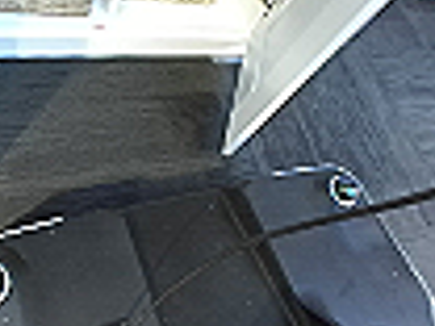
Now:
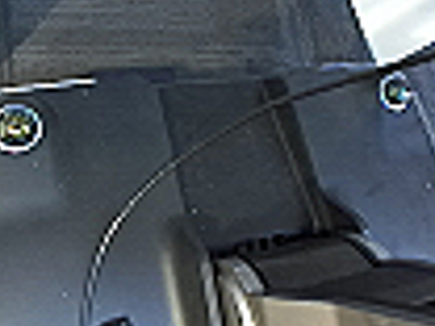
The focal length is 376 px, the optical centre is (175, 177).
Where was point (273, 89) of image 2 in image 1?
[234, 198]
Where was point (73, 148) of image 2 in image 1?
[44, 295]
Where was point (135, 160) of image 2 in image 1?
[110, 298]
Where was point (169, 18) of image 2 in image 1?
[126, 135]
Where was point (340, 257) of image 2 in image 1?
out of view
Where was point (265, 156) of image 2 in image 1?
[237, 269]
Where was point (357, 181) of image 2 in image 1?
[329, 282]
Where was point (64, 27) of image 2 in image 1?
[26, 155]
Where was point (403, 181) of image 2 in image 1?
[371, 275]
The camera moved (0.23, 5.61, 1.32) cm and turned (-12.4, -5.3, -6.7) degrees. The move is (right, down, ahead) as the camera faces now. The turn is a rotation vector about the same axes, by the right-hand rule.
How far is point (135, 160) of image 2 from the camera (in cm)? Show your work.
Same point in image 1: (110, 298)
Lens distortion: small
Corrected for the turn = (110, 298) rotated by (12.4, 5.3, 6.7) degrees = (139, 206)
Parallax in y = 206 − 160 = 46 px
Pixels from centre = 206 − 177 = 29 px
Depth = (focal length × move down − pixels from centre × move ahead) / parallax = (376 × 5.61 − 29 × 1.32) / 46 = (2109.36 − 38.28) / 46 = 2071.08 / 46 = 45.0 cm
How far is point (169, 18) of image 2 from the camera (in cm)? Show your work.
Same point in image 1: (126, 135)
Lens distortion: small
Corrected for the turn = (126, 135) rotated by (12.4, 5.3, 6.7) degrees = (170, 46)
Parallax in y = 46 − 18 = 28 px
Pixels from centre = 46 − 177 = -131 px
Depth = (focal length × move down − pixels from centre × move ahead) / parallax = (376 × 5.61 − (-131) × 1.32) / 28 = (2109.36 − (-172.92)) / 28 = 2282.28 / 28 = 81.5 cm
